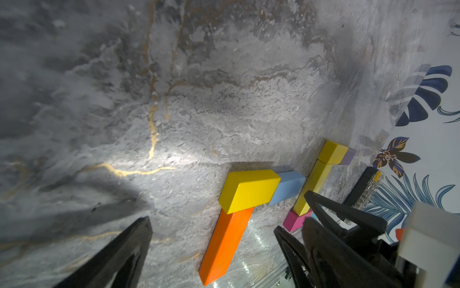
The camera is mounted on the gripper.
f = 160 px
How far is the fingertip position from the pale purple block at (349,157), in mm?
About 298 millimeters.

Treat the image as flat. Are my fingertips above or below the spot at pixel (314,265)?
Above.

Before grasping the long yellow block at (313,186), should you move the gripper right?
Yes.

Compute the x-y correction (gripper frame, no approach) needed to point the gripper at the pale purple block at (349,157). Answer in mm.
Right 224 millimeters, down 75 millimeters.

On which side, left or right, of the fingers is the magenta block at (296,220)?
Right.

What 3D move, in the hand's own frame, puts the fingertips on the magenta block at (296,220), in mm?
Right 111 millimeters, down 139 millimeters, forward 110 millimeters.

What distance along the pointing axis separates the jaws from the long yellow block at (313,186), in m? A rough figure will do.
About 0.12 meters.

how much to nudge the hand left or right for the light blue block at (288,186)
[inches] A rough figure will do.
Right 3 inches.

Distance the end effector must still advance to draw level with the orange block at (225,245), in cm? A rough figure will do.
About 3 centimeters.

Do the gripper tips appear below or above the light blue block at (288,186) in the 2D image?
Below.

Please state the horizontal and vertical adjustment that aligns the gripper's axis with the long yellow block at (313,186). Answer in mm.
Right 133 millimeters, down 86 millimeters.

